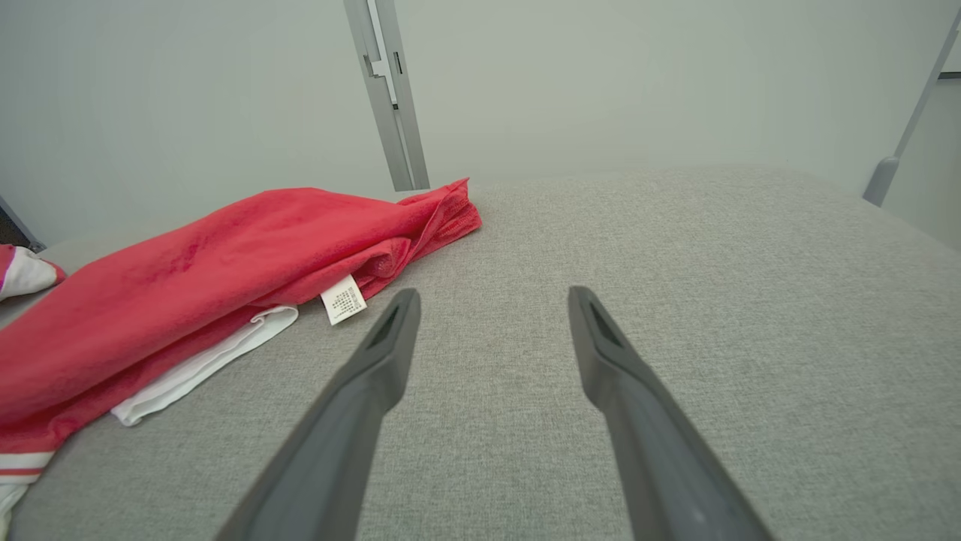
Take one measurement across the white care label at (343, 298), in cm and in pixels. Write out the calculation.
Actual span ≈ 2.5 cm
Edges: (326, 307), (359, 291)
Span in the image = √((359 − 326)² + (307 − 291)²) = 37 px
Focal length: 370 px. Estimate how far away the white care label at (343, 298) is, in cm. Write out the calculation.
Depth = focal length × actual span / span in the image = 370 × 2.5 / 37 = 25.0 cm
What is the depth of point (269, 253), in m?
0.273
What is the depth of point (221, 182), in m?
0.791
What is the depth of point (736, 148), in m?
0.707
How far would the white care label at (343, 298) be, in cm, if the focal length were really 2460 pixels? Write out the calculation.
Depth = focal length × actual span / span in the image = 2460 × 2.5 / 37 = 166.2 cm
